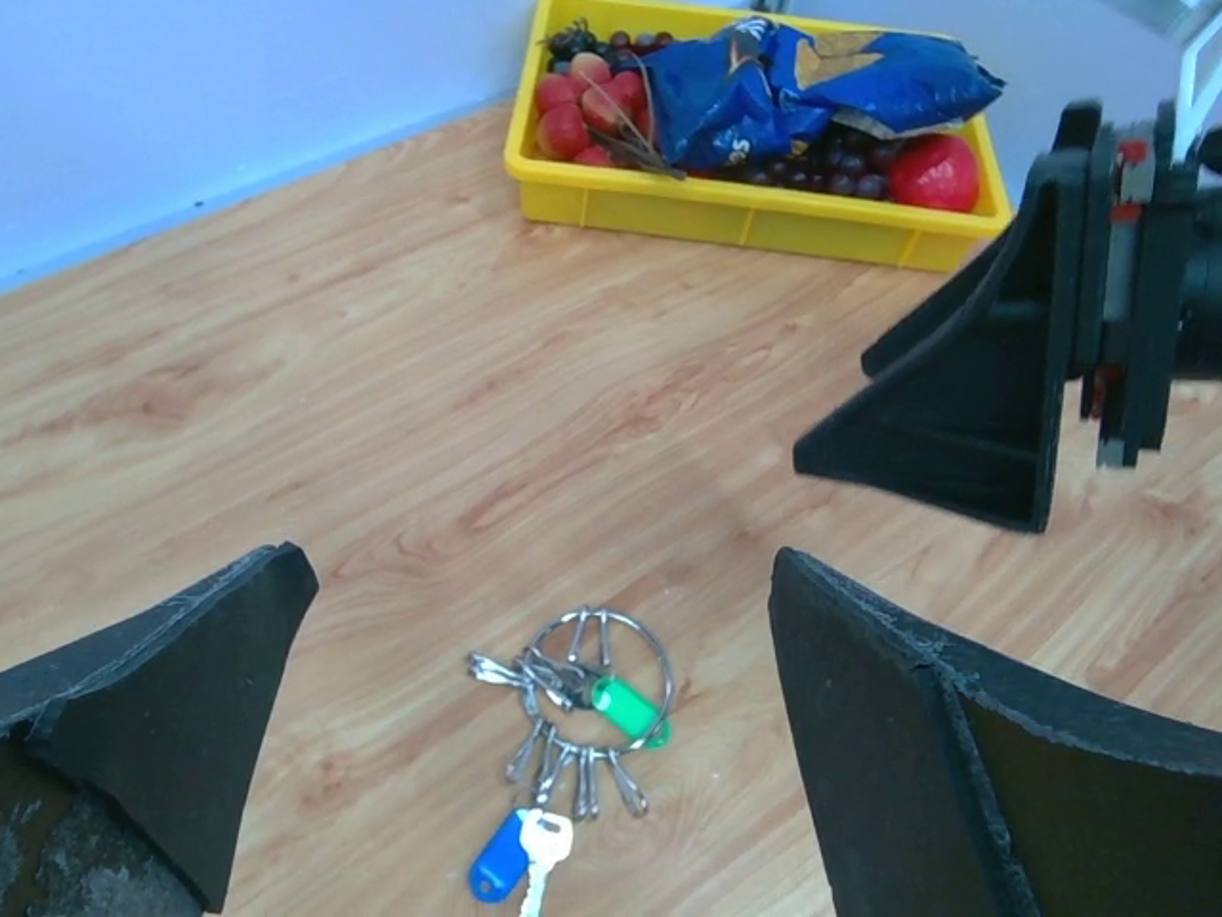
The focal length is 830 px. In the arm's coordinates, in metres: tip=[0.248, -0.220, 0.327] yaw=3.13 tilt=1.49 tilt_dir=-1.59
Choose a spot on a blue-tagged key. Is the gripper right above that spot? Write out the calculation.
Blue-tagged key: pixel (497, 870)
Where the gripper would land: (514, 859)
Error right in the picture ≈ -0.008 m
Error up in the picture ≈ -0.005 m
Picture right, in the arm's axes = (cos(yaw), sin(yaw)) = (cos(3.13), sin(3.13)) = (-1.000, 0.012)
Picture up, in the arm's axes = (-sin(yaw), cos(yaw)) = (-0.012, -1.000)
Move = error right × picture right + error up × picture up = -0.008 × (-1.000, 0.012) + (-0.005) × (-0.012, -1.000) = (0.008, 0.005) m
Target = tip + move = (0.248, -0.220) + (0.008, 0.005) = (0.256, -0.215) m
Length of the move = √(0.008² + 0.005²) = 0.009 m
Lined up (within 0.02 m)? 0.009 < 0.02, so yes
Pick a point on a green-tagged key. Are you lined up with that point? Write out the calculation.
Green-tagged key: pixel (627, 707)
Where the gripper would land: (514, 859)
Error right in the picture ≈ 0.060 m
Error up in the picture ≈ 0.076 m
Picture right, in the arm's axes = (cos(yaw), sin(yaw)) = (cos(3.13), sin(3.13)) = (-1.000, 0.012)
Picture up, in the arm's axes = (-sin(yaw), cos(yaw)) = (-0.012, -1.000)
Move = error right × picture right + error up × picture up = 0.060 × (-1.000, 0.012) + 0.076 × (-0.012, -1.000) = (-0.061, -0.075) m
Target = tip + move = (0.248, -0.220) + (-0.061, -0.075) = (0.187, -0.295) m
Length of the move = √((-0.061)² + (-0.075)²) = 0.097 m
Lined up (within 0.02 m)? 0.097 ≥ 0.02, so no
